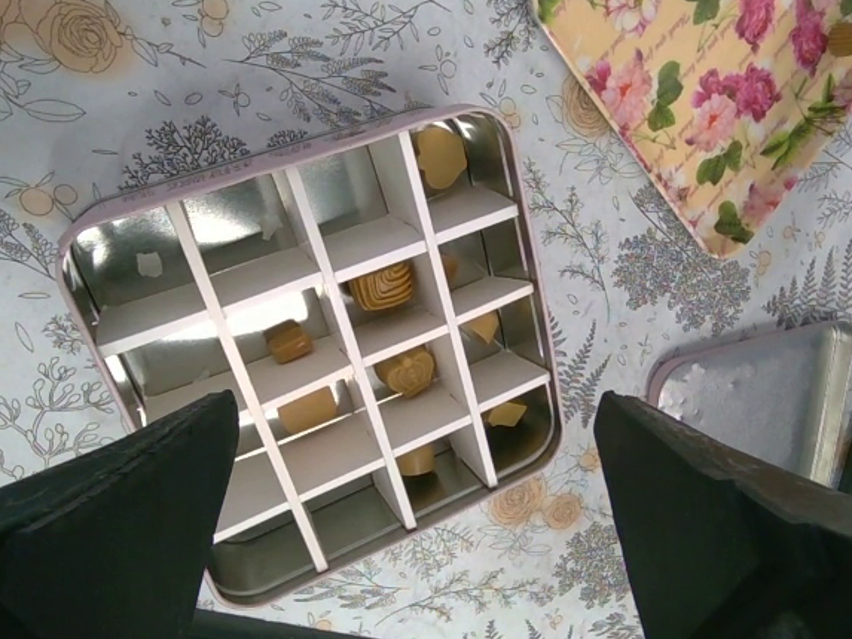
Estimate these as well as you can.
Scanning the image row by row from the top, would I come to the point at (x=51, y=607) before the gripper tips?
No.
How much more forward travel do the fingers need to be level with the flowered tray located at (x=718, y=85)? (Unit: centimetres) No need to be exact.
26 cm.
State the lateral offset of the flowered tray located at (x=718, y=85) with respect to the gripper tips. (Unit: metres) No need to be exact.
About 0.17 m right, I think.
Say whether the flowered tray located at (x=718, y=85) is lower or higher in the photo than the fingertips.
The flowered tray located at (x=718, y=85) is higher in the photo.
